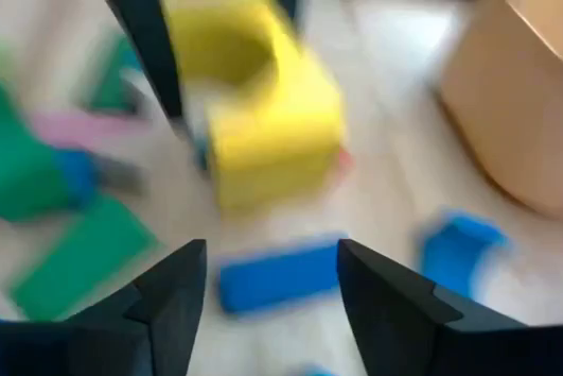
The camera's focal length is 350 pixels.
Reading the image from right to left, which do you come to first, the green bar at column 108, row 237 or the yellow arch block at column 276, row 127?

the yellow arch block

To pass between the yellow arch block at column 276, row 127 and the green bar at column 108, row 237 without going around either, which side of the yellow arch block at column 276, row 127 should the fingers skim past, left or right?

left

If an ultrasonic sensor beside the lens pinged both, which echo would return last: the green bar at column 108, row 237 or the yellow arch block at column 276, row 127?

the green bar

